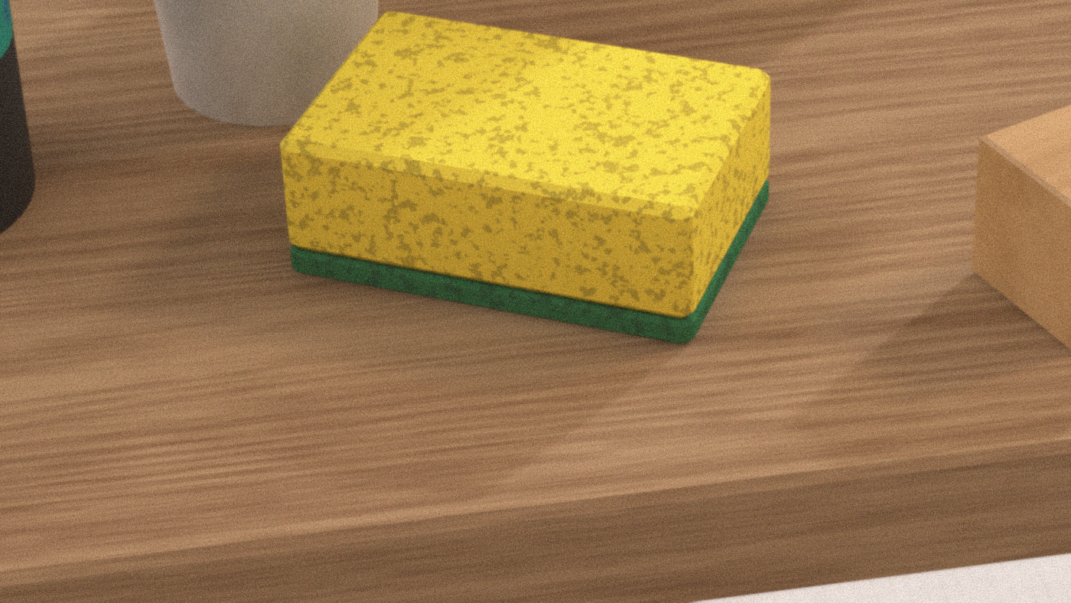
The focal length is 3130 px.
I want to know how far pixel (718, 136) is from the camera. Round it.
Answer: roughly 65 cm
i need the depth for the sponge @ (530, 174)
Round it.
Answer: roughly 64 cm
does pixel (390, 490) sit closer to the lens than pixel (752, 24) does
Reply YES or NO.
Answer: YES
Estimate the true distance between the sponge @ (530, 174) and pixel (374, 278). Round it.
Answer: roughly 5 cm
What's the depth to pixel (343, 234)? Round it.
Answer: roughly 66 cm
